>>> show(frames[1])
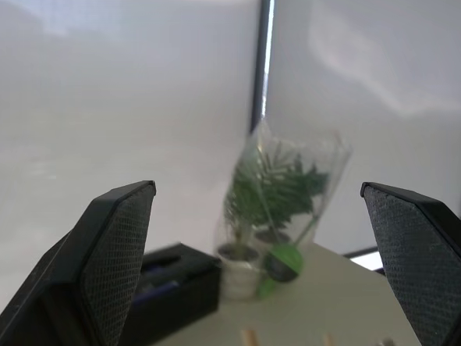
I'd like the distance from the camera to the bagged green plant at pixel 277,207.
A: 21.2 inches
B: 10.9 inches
A
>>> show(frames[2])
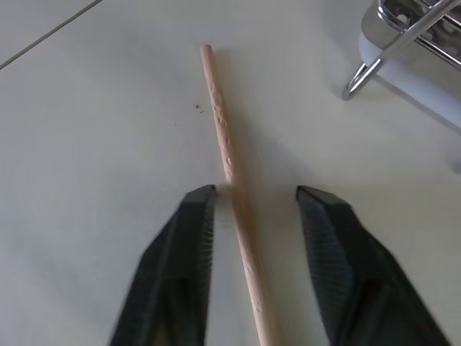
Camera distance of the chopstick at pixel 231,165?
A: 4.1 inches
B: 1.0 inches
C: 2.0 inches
A
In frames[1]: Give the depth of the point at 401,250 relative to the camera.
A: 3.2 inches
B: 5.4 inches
A
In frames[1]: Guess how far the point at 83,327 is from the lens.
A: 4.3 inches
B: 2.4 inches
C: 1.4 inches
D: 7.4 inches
B
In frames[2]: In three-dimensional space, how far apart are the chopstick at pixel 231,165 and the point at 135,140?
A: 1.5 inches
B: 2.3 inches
A
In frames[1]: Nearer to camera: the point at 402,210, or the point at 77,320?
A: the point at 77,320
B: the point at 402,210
A
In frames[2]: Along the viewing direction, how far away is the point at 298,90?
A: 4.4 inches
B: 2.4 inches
A
